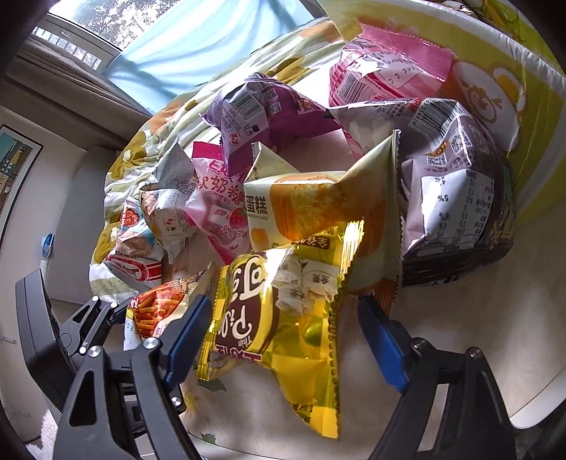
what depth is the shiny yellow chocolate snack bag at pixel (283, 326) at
Roughly 3.0 in.
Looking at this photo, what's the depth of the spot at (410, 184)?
Roughly 3.1 in.
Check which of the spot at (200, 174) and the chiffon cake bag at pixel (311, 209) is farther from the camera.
The spot at (200, 174).
